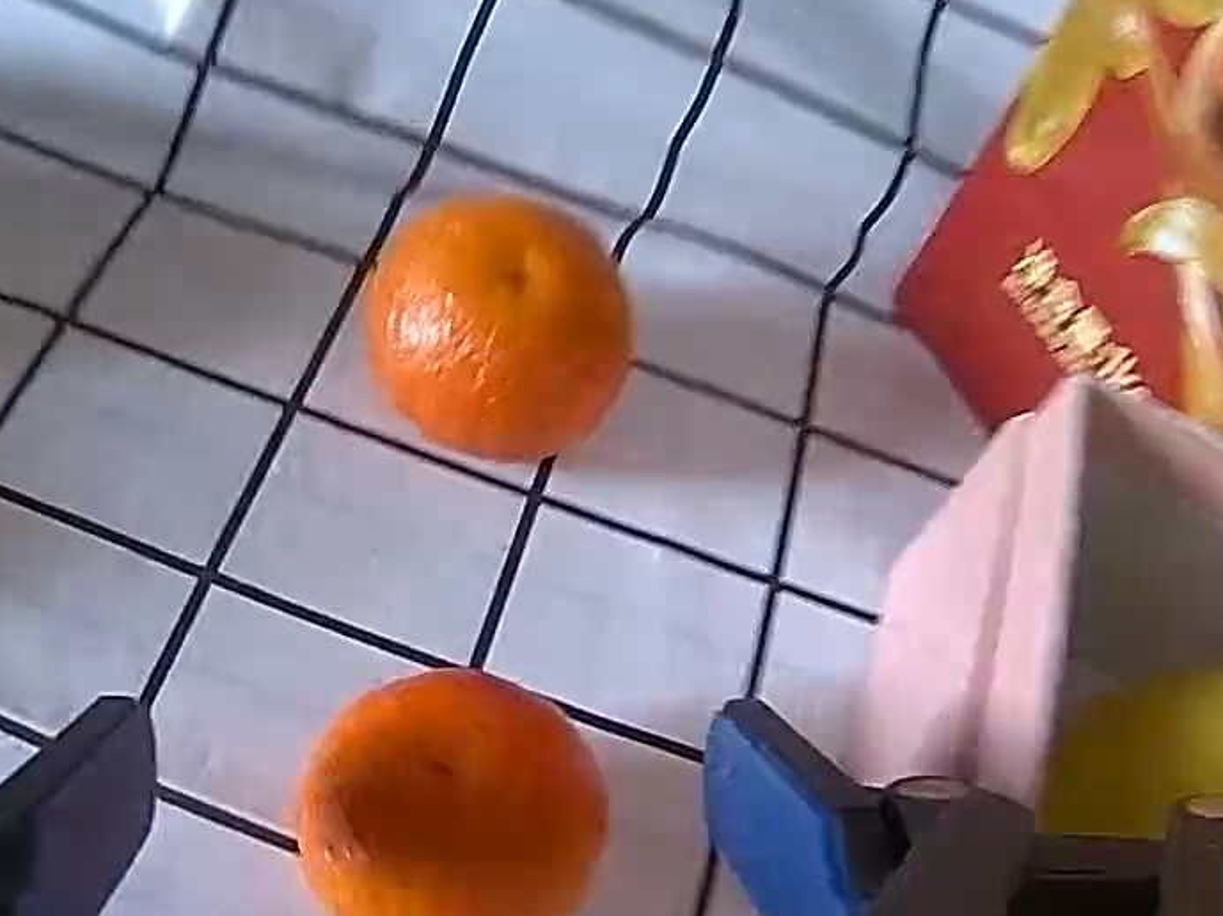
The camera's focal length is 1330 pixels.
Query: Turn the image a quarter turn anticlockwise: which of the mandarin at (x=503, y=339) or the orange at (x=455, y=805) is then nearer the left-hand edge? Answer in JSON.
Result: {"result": "the mandarin"}
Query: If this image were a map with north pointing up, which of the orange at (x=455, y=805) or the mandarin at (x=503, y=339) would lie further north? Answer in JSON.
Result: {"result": "the mandarin"}
